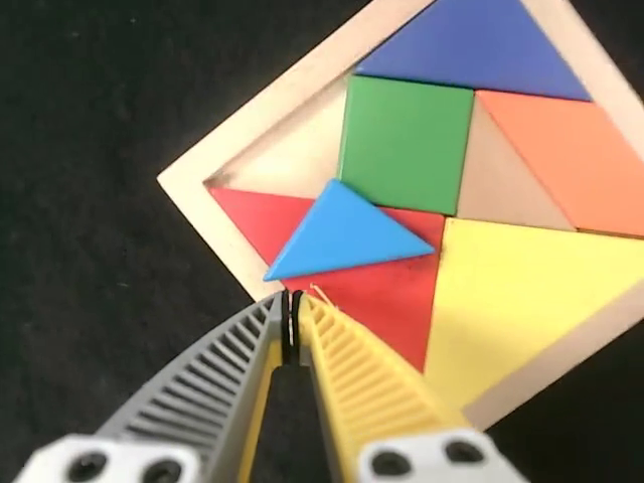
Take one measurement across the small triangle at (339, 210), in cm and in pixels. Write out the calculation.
Real size ≈ 2.5 cm
Edge pixels: (334, 179), (349, 267)
Size in the image = sqrt((349 - 334)^2 + (267 - 179)^2) = 89 px
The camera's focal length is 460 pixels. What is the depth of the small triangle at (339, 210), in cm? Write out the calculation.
Distance from the camera = focal length * real size / size in the image = 460 * 2.5 / 89 = 12.9 cm
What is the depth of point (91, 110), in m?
0.140
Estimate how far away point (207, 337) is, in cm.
10.5
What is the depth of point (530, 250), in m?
0.132
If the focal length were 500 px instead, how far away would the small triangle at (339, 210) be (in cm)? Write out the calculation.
Distance from the camera = focal length * real size / size in the image = 500 * 2.5 / 89 = 14.0 cm
